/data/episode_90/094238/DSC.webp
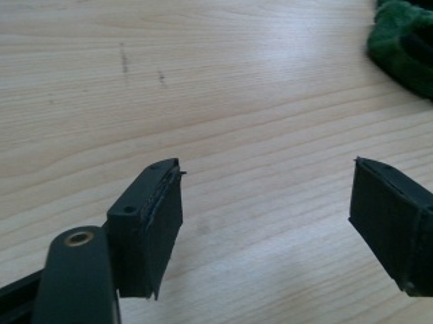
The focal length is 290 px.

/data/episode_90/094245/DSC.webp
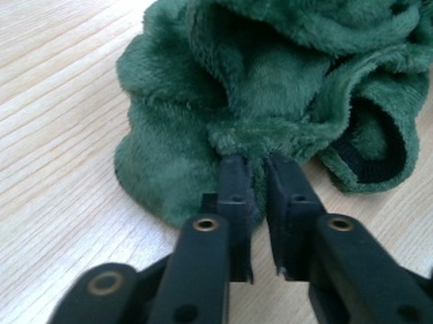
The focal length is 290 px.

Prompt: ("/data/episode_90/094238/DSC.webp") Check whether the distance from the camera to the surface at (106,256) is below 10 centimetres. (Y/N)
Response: Y

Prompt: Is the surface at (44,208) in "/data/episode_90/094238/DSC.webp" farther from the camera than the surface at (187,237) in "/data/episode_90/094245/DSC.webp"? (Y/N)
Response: Y

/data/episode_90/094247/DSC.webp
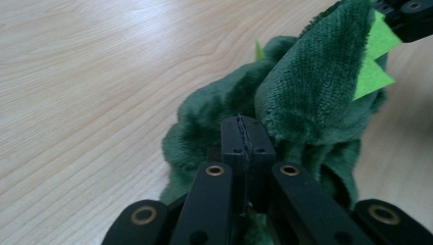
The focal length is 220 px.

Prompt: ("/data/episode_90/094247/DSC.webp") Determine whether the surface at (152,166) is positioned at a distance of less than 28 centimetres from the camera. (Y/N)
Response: Y

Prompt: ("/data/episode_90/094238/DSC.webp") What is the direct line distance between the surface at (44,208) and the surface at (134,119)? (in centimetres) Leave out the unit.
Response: 6.4

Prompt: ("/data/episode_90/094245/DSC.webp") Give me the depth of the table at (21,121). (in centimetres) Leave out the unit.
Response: 15.1

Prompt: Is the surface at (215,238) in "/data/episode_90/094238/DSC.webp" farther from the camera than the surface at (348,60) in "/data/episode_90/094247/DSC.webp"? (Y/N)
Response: Y

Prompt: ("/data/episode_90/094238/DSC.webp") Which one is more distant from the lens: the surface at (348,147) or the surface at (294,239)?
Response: surface at (348,147)

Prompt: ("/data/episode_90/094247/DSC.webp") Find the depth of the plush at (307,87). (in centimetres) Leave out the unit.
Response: 9.6

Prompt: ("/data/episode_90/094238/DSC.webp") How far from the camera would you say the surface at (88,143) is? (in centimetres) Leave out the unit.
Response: 16.0

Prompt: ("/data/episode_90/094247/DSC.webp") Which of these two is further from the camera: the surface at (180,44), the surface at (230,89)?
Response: surface at (180,44)

